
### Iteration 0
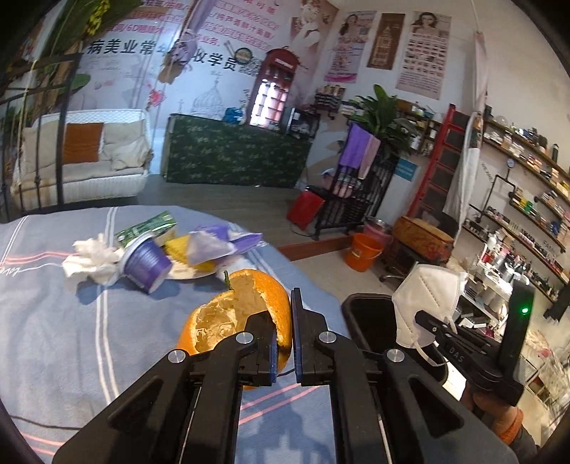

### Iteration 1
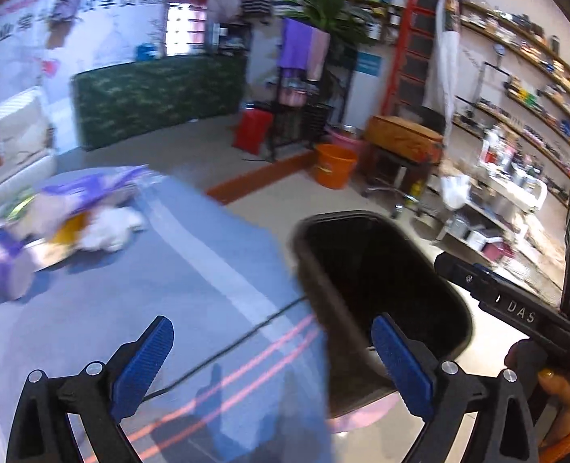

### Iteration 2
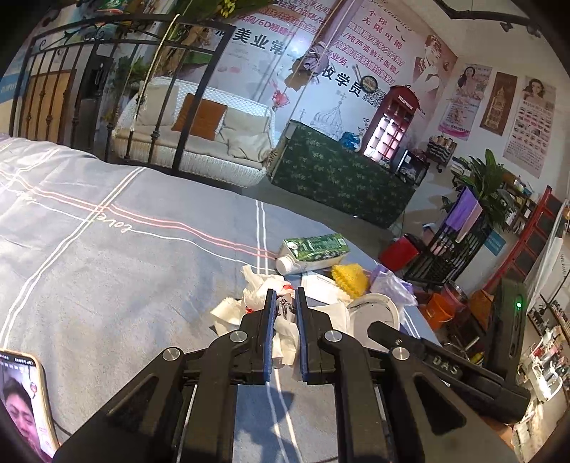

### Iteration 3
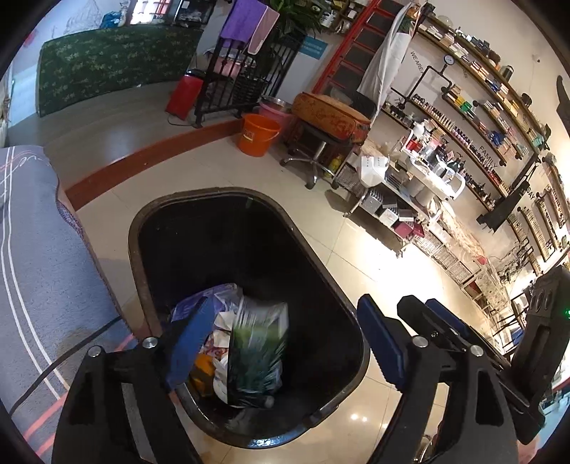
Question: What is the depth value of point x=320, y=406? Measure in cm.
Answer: About 16 centimeters

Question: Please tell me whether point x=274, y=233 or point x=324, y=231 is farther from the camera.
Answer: Point x=324, y=231

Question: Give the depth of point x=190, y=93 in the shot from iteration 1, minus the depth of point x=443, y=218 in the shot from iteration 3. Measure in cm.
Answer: 61 centimeters

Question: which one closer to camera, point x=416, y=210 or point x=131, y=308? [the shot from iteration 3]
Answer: Point x=131, y=308

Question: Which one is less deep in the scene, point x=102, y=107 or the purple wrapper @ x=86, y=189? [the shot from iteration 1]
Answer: The purple wrapper @ x=86, y=189

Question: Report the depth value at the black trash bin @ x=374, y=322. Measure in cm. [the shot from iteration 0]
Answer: About 52 centimeters

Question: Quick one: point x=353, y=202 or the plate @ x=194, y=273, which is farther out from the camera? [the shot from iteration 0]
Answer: Point x=353, y=202

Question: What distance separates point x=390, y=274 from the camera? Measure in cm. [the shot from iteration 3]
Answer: About 130 centimeters

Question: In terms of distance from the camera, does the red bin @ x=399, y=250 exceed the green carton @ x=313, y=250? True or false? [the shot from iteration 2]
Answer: True

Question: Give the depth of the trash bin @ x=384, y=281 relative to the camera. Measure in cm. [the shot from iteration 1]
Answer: About 40 centimeters

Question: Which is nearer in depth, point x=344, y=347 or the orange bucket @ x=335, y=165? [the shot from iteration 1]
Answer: Point x=344, y=347

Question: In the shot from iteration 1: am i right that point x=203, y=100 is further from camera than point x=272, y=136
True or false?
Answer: True

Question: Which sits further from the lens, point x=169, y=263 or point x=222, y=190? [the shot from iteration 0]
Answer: Point x=222, y=190

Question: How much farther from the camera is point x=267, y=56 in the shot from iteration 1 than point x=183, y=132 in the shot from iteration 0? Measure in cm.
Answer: 43 centimeters

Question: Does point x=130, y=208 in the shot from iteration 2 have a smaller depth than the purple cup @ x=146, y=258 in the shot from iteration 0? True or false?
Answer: False

